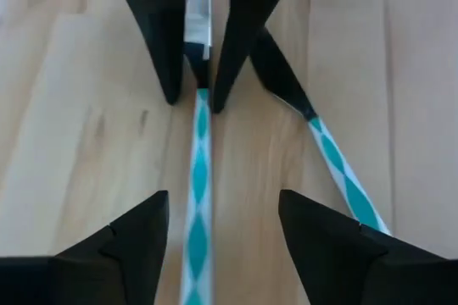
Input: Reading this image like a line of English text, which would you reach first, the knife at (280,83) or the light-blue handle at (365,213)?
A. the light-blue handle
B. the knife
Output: B. the knife
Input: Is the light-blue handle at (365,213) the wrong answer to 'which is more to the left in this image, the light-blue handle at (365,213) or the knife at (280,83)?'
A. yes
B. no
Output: A. yes
